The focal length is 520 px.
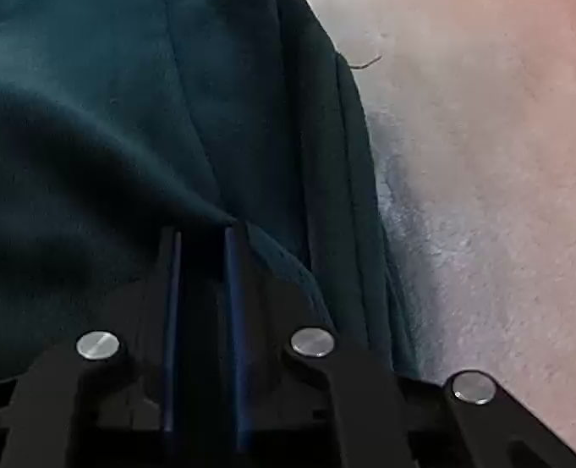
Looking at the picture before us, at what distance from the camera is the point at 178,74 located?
133mm

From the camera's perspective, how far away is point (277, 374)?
83 millimetres

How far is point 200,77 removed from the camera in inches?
5.25

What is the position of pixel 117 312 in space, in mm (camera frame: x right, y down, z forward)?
(-30, 15, 92)

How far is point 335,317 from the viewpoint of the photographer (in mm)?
128

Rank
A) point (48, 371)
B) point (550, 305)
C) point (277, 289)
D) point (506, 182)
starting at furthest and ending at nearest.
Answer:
point (506, 182) → point (550, 305) → point (277, 289) → point (48, 371)

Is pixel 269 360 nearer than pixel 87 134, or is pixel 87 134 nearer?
pixel 269 360

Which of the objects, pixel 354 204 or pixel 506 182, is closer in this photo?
pixel 354 204

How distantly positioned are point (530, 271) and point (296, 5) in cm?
10.5

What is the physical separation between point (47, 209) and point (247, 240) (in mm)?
49

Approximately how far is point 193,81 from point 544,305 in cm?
11.3

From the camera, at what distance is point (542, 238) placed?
0.14m

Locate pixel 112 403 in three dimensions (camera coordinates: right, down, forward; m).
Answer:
(-0.026, 0.027, 0.075)

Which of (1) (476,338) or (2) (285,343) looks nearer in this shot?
(2) (285,343)

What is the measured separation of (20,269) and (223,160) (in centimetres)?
5.7

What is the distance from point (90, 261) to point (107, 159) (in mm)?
25

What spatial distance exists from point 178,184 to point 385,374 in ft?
0.22

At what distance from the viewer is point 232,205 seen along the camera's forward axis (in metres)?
0.13

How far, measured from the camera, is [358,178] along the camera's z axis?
13.5 cm

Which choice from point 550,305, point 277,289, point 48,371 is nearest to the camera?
point 48,371

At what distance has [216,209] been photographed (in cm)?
12.2

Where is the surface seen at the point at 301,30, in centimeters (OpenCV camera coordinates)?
(0.5, -5.9, 14.6)

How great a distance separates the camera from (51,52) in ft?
0.46
